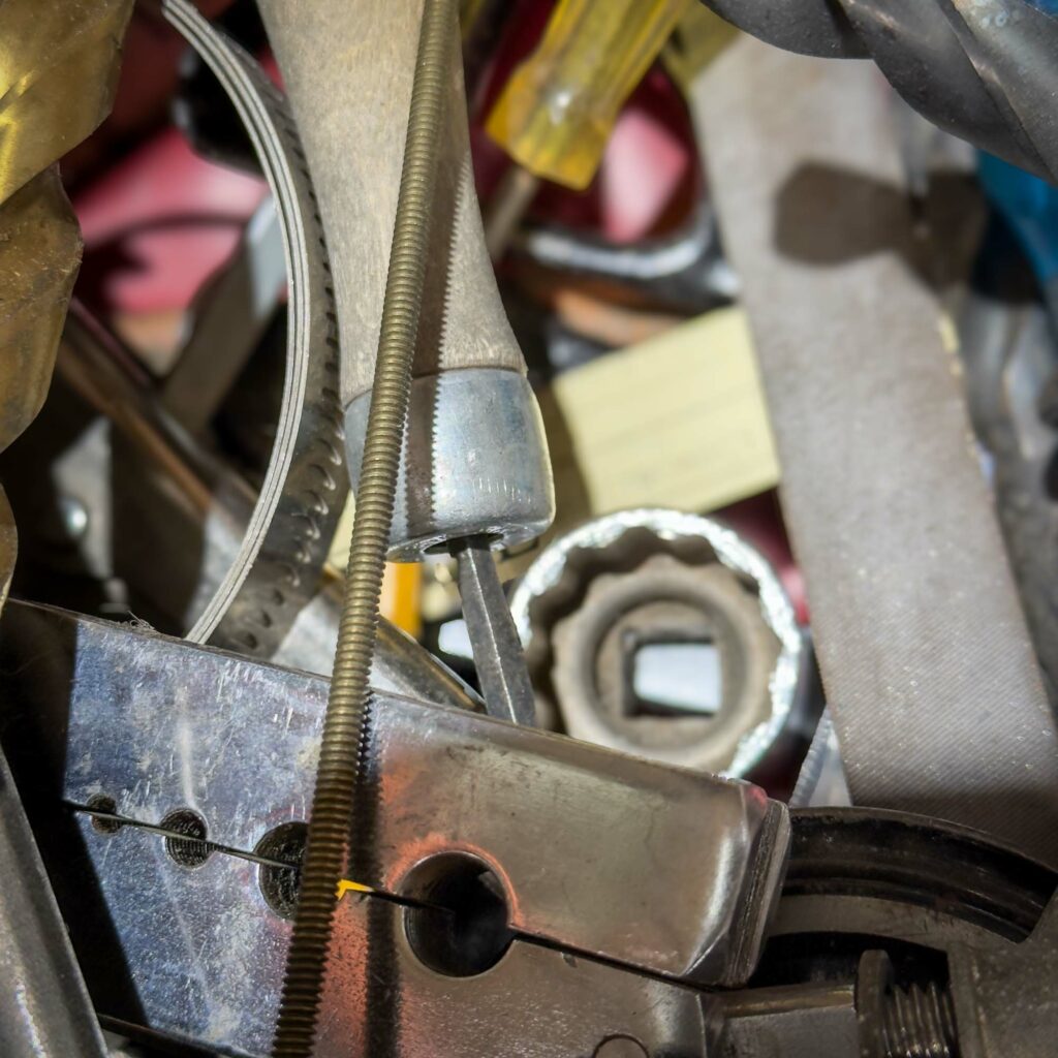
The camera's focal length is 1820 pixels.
<question>I need to know which of the pale yellow block at x=672, y=421 and the drilled hole in metal plate at x=457, y=915 is farther from the camera.</question>
<answer>the pale yellow block</answer>
<question>Estimate the distance that separates the pale yellow block at x=672, y=421 and pixel x=1010, y=658. Measure in cm.</question>
<answer>roughly 7 cm</answer>
<question>From the camera's viewpoint, is pixel x=577, y=243 closer in than pixel x=97, y=51?</question>
<answer>no</answer>
<question>How far away from the viewer does pixel x=1010, y=658 sit, in cm?</question>
<answer>roughly 23 cm</answer>
